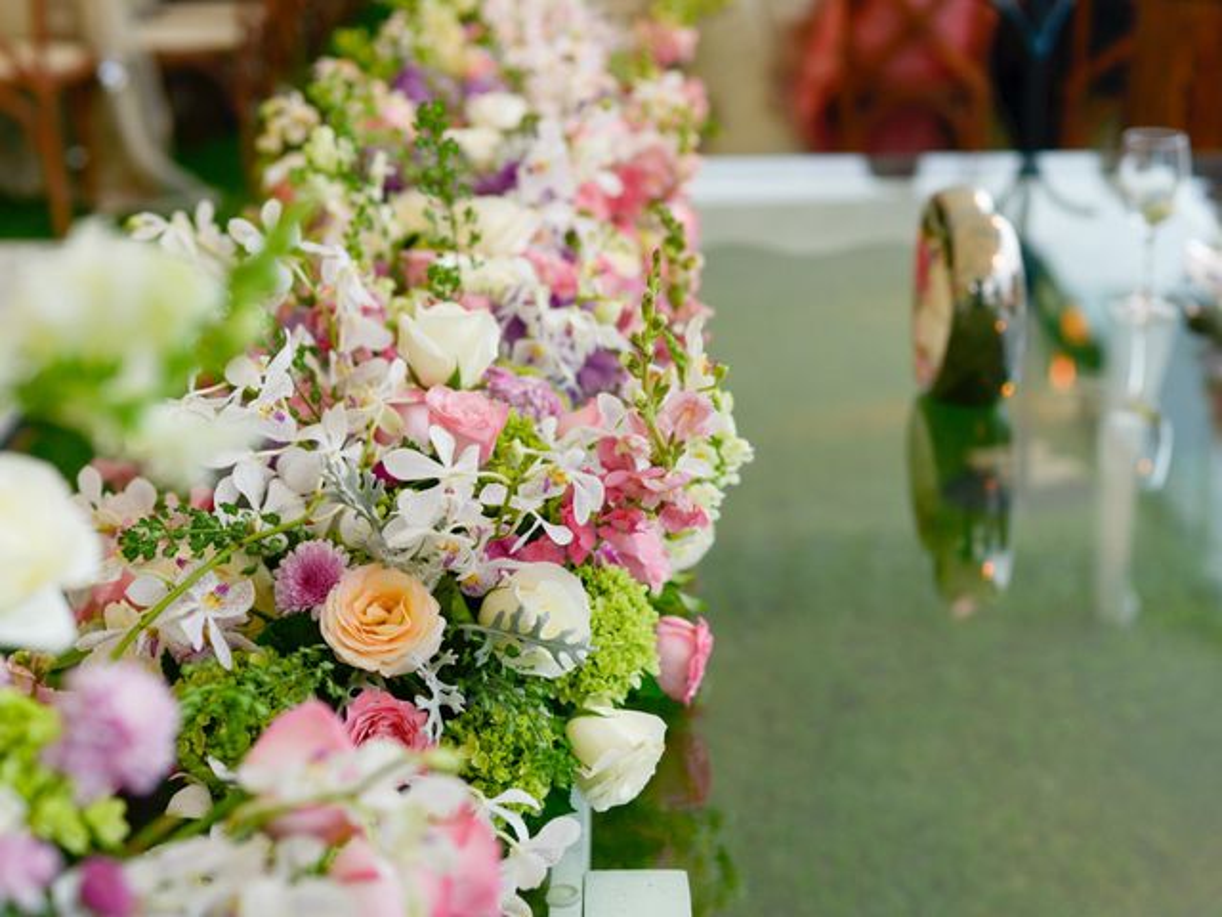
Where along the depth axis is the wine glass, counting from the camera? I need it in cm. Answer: 262 cm
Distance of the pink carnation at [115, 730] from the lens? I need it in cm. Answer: 91 cm
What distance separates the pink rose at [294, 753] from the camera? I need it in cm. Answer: 101 cm
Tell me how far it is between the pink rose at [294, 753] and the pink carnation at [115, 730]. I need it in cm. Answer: 12 cm
